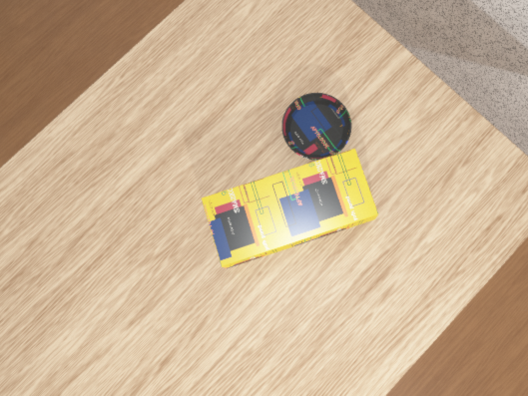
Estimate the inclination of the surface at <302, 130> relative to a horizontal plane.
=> 0°
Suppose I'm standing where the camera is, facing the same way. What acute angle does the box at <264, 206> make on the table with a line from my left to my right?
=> 17°
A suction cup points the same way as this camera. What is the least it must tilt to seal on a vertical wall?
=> 80°
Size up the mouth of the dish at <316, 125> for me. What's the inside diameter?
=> 4 inches
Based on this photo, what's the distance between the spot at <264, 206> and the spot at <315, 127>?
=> 6 inches
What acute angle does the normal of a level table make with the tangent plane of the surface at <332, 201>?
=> 90°
